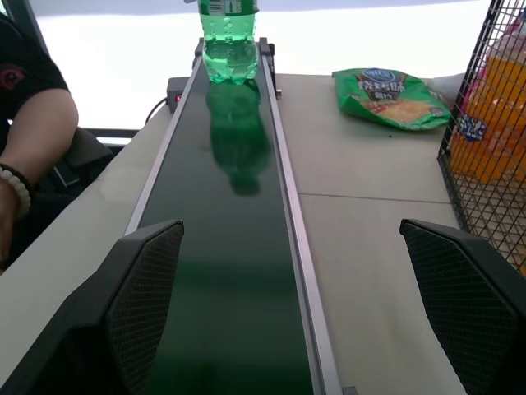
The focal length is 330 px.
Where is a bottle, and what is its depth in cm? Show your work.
Location: (228, 42)
Opposite edges: (205, 42), (253, 42)
Size in pixels = 253 - 205 = 48 px
Physical size ≈ 5.4 cm
Distance from the camera = focal length * physical size / size in pixels = 330 * 5.4 / 48 = 37.1 cm
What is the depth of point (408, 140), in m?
0.400
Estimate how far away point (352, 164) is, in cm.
35.7
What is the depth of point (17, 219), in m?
0.399
